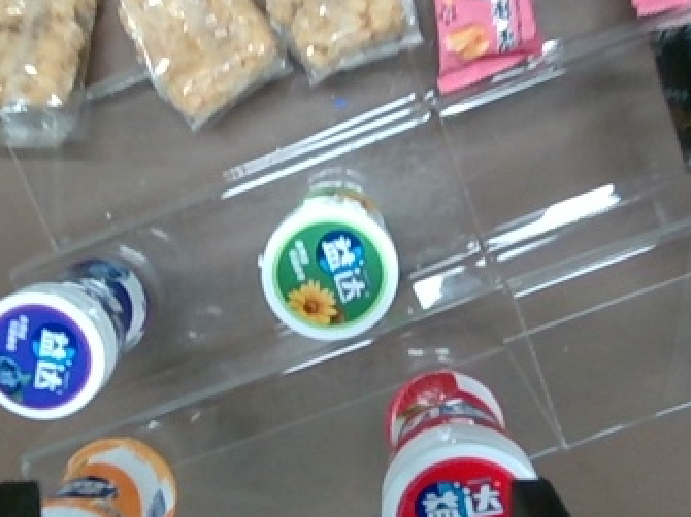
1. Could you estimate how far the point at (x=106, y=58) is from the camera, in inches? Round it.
18
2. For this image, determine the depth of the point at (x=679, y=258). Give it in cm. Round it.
48
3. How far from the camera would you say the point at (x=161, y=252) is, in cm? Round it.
49
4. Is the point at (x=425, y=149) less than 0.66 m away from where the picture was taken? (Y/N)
Y
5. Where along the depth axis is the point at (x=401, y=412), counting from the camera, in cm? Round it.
33
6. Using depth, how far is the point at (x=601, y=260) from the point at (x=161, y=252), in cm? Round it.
27
